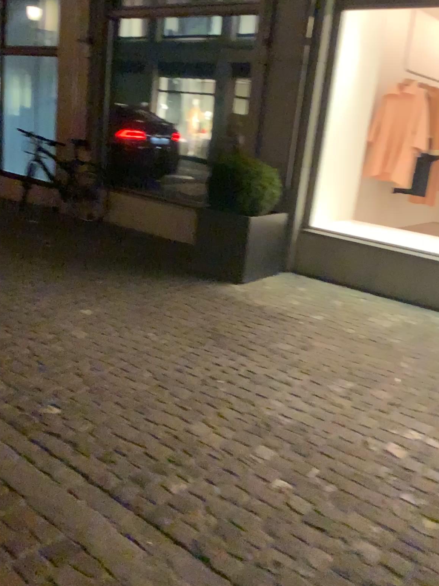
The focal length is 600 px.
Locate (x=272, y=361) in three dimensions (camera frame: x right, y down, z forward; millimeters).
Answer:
(312, 409, 3576)

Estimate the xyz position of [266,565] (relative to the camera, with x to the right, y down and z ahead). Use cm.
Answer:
(15, 88, 197)

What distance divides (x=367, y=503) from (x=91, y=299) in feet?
8.67

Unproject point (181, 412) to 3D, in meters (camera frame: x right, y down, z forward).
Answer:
(-0.18, 0.58, 2.90)

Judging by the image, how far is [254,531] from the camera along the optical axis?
6.98 ft

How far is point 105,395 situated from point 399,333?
7.36 ft

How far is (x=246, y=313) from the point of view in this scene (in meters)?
4.37

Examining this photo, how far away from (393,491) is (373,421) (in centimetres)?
57

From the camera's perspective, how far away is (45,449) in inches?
98.9

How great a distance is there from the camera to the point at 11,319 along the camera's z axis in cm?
385

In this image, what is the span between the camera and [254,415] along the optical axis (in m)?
2.93

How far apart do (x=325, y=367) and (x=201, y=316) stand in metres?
1.06

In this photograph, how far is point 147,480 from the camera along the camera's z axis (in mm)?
2366

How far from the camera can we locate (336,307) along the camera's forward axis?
472 centimetres

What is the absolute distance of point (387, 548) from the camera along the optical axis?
209 centimetres

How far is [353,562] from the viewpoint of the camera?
2.01m

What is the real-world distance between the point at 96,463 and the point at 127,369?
0.91 metres
